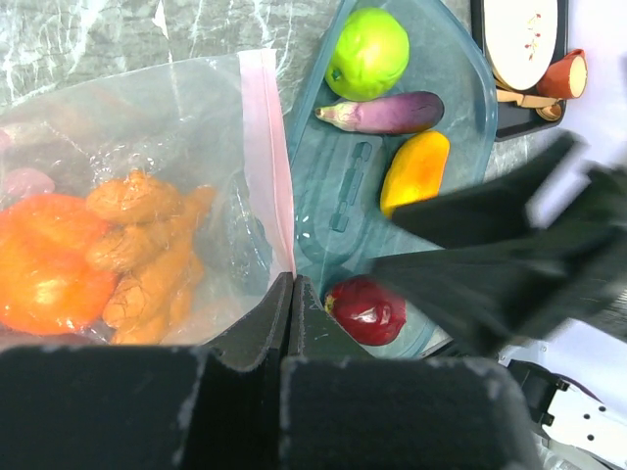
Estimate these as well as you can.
which is deeper the surface at 549,417 or the surface at 521,117
the surface at 521,117
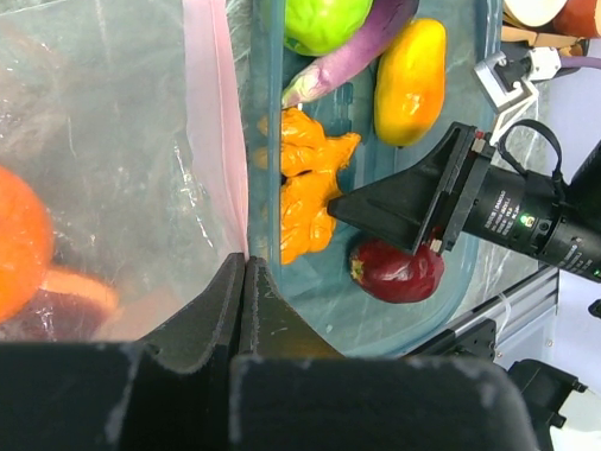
which is deeper the surface at 108,232 or the surface at 514,145
the surface at 514,145
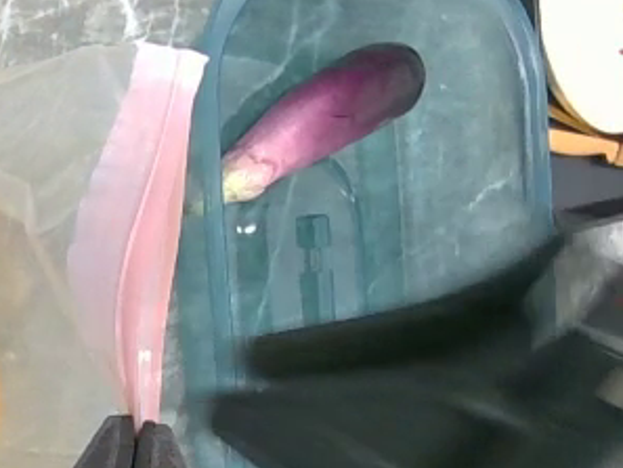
which is deeper the surface at 261,114 or the surface at 380,317
the surface at 261,114
